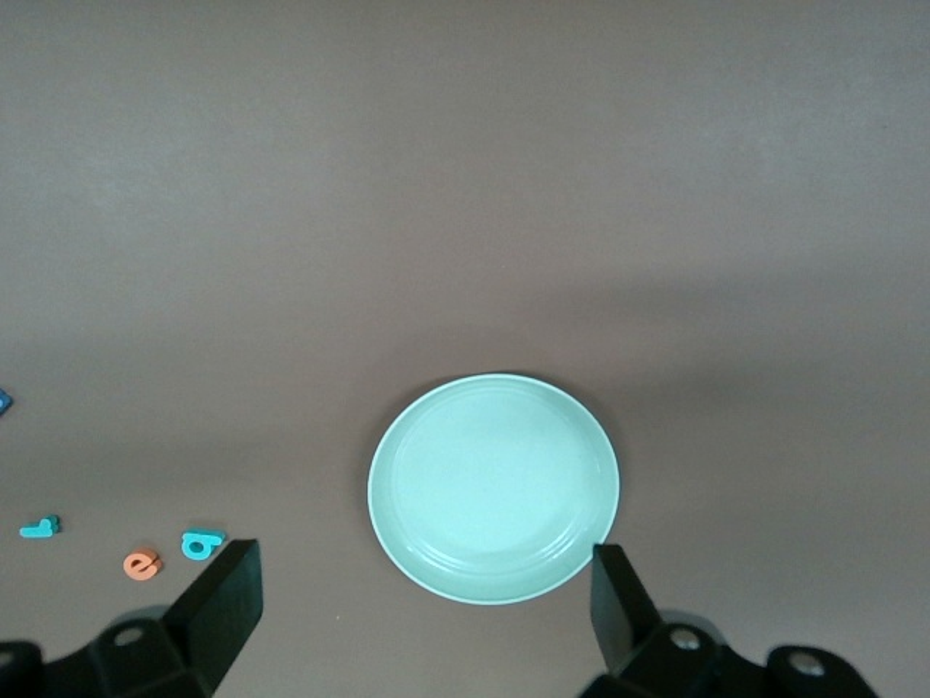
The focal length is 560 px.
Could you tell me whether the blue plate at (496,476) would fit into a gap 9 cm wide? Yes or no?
no
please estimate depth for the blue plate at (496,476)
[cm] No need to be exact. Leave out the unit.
46
